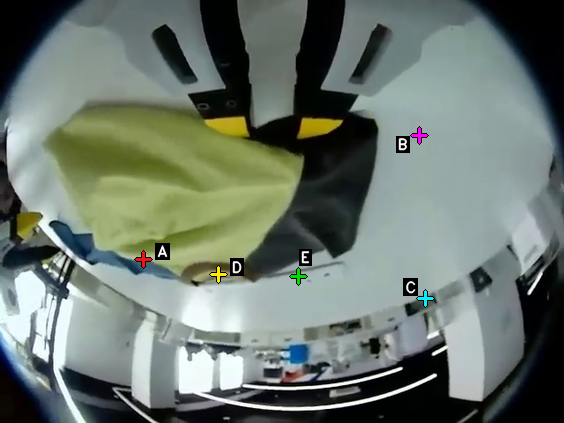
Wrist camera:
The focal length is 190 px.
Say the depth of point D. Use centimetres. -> approximately 27.0cm
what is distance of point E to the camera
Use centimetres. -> approximately 28.7cm
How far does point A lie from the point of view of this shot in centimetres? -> approximately 22.9cm
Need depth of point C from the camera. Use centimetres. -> approximately 191.5cm
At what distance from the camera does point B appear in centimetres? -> approximately 11.4cm
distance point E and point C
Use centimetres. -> approximately 296.7cm
